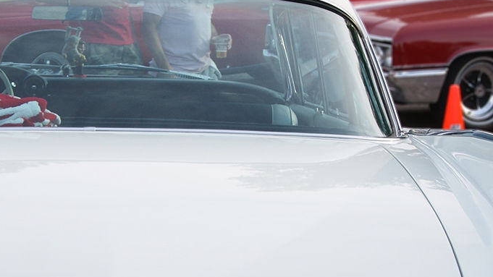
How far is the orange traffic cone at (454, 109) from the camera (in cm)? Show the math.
Edges: (453, 83), (453, 130)
Physical size ~ 32.0 cm
Size in pixels = 130 - 83 = 47 px
Focal length ~ 1250 px
Depth = focal length * physical size / size in pixels = 1250 * 32.0 / 47 = 851.1 cm
